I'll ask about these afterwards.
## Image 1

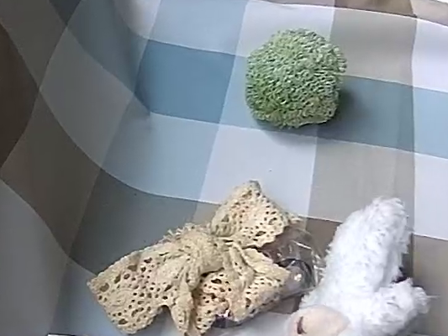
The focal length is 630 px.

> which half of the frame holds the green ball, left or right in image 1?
right
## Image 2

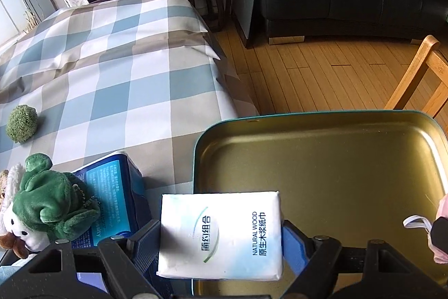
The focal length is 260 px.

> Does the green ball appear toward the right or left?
left
